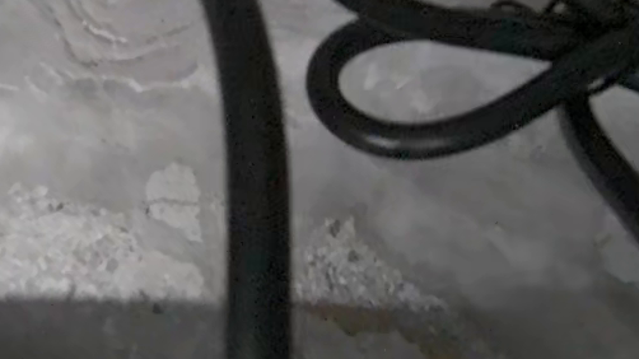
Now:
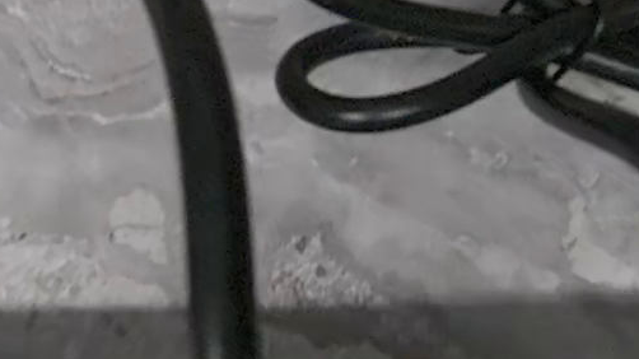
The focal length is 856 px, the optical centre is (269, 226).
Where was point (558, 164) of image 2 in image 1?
hidden
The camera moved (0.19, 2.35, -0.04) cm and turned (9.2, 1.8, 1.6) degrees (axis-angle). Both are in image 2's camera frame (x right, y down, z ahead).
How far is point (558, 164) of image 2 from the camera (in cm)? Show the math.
Match in image 1: hidden, so can't triangulate
Estimated depth ≈ 16.8 cm
